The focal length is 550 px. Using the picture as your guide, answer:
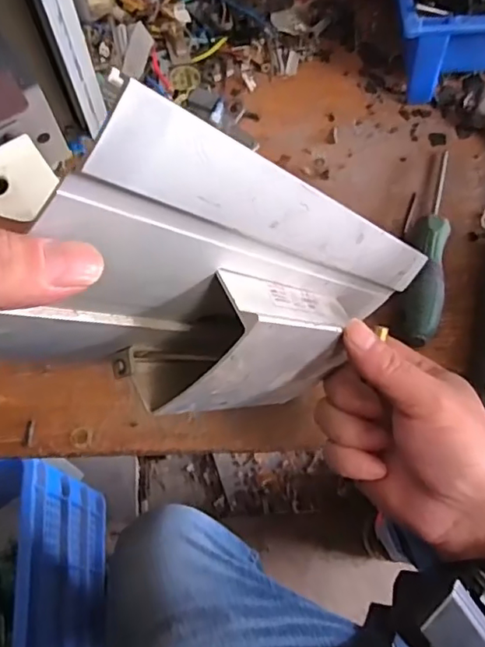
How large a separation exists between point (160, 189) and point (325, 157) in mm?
365

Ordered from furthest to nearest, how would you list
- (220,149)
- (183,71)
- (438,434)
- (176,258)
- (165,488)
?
(165,488)
(183,71)
(438,434)
(176,258)
(220,149)

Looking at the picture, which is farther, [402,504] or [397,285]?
[397,285]

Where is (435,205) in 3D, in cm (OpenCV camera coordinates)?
(16.5, -10.0, 46.4)

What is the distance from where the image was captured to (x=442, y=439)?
0.25 metres

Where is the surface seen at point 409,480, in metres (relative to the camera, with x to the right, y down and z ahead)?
(0.084, 0.079, 0.273)

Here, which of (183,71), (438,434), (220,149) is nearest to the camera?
(220,149)

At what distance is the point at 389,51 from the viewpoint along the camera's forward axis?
54.3 centimetres

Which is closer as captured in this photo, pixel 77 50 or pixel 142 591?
pixel 77 50

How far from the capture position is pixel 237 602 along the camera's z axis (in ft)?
1.70

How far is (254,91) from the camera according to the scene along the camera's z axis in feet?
1.76

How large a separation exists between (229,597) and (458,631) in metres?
0.32

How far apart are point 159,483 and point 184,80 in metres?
0.78

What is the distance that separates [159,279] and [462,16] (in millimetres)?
389

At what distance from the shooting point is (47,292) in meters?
0.15

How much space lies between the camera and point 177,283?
0.22 metres

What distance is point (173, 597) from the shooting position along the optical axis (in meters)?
0.53

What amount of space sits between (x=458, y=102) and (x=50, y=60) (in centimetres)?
35.8

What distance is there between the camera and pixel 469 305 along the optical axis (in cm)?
44.0

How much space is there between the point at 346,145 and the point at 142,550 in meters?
0.45

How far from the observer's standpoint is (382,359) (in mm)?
266

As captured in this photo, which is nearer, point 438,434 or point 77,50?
point 438,434

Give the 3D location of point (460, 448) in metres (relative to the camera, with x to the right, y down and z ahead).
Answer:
(0.102, 0.058, 0.253)
